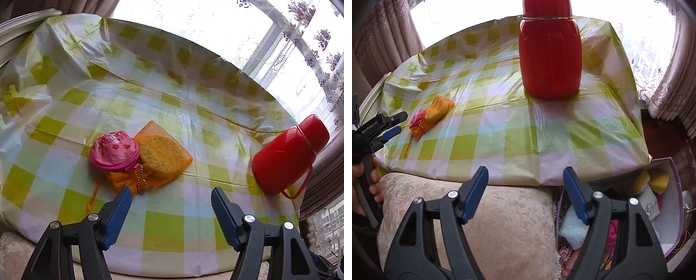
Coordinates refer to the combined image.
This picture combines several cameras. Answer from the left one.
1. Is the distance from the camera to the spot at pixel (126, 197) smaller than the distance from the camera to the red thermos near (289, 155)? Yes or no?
Yes.
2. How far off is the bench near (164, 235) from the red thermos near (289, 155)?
Approx. 303 mm.
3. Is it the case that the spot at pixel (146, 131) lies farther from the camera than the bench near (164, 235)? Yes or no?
Yes.
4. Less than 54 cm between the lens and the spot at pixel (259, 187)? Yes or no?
Yes.
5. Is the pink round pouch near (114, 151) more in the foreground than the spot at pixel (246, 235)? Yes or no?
No.
